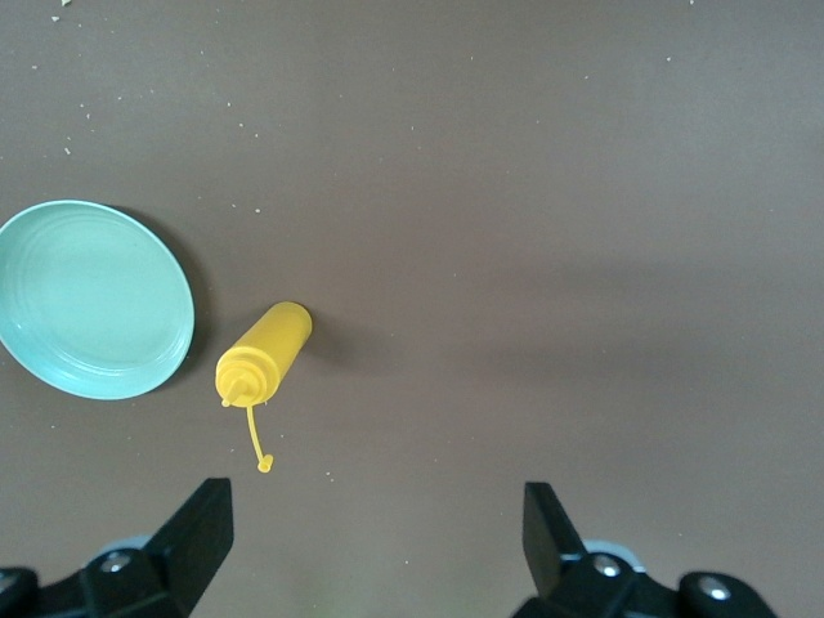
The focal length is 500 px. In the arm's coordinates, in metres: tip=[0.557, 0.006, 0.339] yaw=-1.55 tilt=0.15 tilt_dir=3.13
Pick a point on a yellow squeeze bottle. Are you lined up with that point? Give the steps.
Yellow squeeze bottle: at (250, 372)
Where the gripper would land: (402, 281)
Error right in the image ≈ -0.109 m
Error up in the image ≈ -0.037 m
Image right, in the arm's axes = (cos(yaw), sin(yaw)) = (cos(-1.55), sin(-1.55)) = (0.021, -1.000)
Image up, in the arm's axes = (-sin(yaw), cos(yaw)) = (1.000, 0.021)
Move = error right × image right + error up × image up = -0.109 × (0.021, -1.000) + (-0.037) × (1.000, 0.021) = (-0.039, 0.108) m
Goal = tip + move = (0.557, 0.006) + (-0.039, 0.108) = (0.518, 0.114) m
Distance to move = √((-0.039)² + 0.108²) = 0.115 m
Lined up (within 0.02 m)? 0.115 ≥ 0.02, so no
